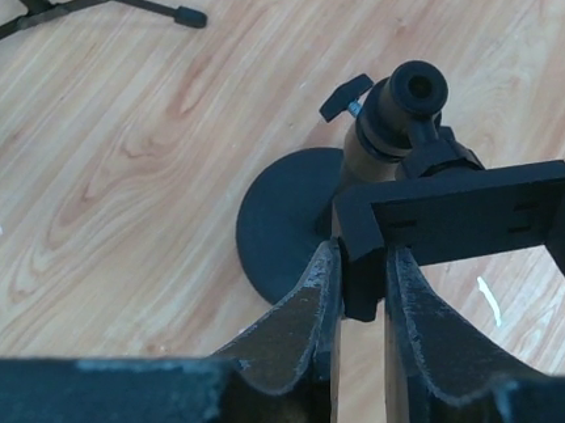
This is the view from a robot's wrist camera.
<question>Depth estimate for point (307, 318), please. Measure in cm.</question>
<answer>9.5 centimeters</answer>
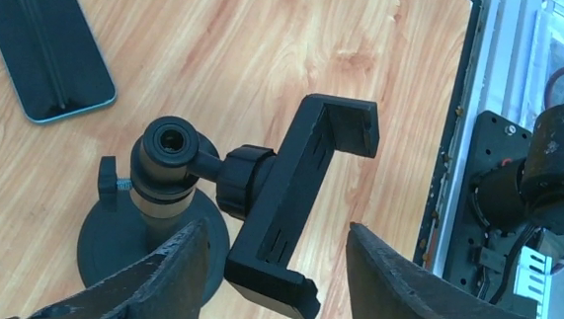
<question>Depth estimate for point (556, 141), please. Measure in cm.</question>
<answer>31.7 centimeters</answer>
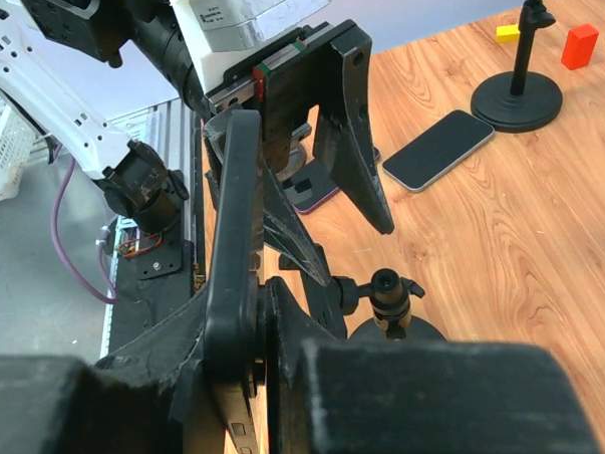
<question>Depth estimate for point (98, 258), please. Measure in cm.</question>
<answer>63.1 centimeters</answer>
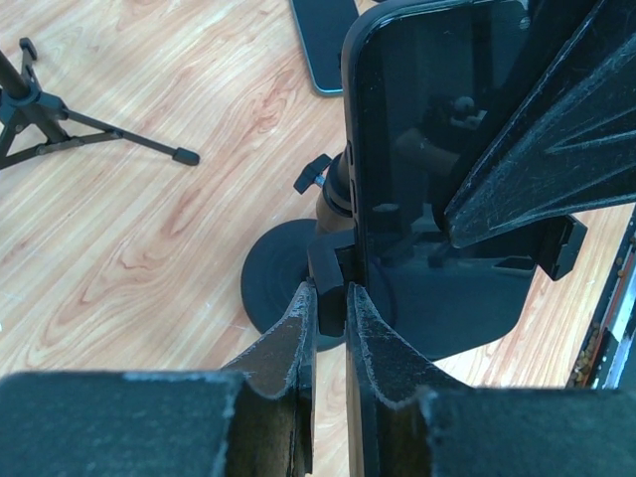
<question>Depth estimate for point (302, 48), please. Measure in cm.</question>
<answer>44.7 centimeters</answer>
